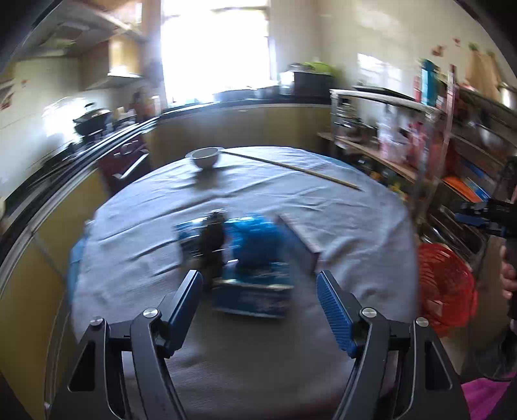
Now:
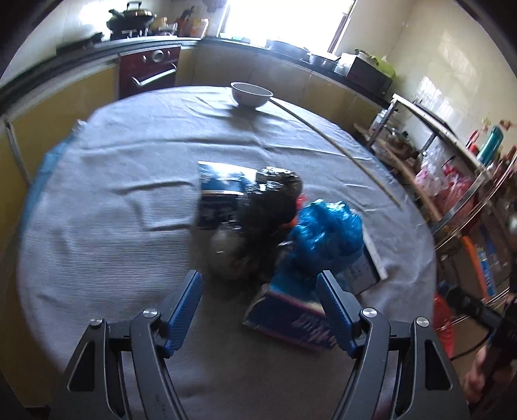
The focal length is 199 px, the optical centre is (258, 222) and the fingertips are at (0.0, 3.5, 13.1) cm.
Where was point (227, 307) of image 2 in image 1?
[207, 304]
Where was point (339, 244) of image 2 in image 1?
[251, 239]
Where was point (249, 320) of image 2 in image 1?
[218, 306]
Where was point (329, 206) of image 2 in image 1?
[243, 219]
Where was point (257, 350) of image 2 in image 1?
[232, 327]
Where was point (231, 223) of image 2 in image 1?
[194, 253]
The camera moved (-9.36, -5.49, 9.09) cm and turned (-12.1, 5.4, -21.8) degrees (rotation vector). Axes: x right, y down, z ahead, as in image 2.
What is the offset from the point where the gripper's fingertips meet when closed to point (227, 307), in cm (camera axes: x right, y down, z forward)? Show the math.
In image 1: (207, 304)
Lens distortion: small
Without the rotation = (207, 304) rotated by (12.1, -5.4, 21.8) degrees = (171, 234)
Disparity in y = 234 − 307 = -73 px
Pixels from centre = 234 − 222 = 12 px
Depth = (focal length × move down − pixels from centre × move ahead) / disparity = (199 × (-5.49) − 12 × 9.09) / (-73) = (-1092.51 − 109.08) / (-73) = -1201.59 / (-73) = 16.5 cm
Right of the camera ≈ -2.7 cm
Down from the camera ≈ 7.6 cm
From the fingertips = (right, down, depth) − fingertips = (-2.7, 7.6, 16.5) − (0.0, 3.5, 13.1) = (-2.7, 4.1, 3.4) cm
Would the fingertips close on that exact spot? no
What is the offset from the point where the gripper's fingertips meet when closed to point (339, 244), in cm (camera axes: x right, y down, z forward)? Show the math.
In image 1: (251, 239)
Lens distortion: small
Without the rotation = (251, 239) rotated by (12.1, -5.4, 21.8) degrees = (234, 190)
Disparity in x = 234 − 339 = -105 px
Pixels from centre = 234 − 258 = -24 px
Depth = (focal length × move right − pixels from centre × move ahead) / disparity = (199 × (-9.36) − (-24) × 9.09) / (-105) = (-1862.64 − (-218.16)) / (-105) = -1644.48 / (-105) = 15.7 cm
Right of the camera ≈ 6.8 cm
Down from the camera ≈ 1.8 cm
From the fingertips = (right, down, depth) − fingertips = (6.8, 1.8, 15.7) − (0.0, 3.5, 13.1) = (6.8, -1.7, 2.6) cm
Would the fingertips close on that exact spot? no
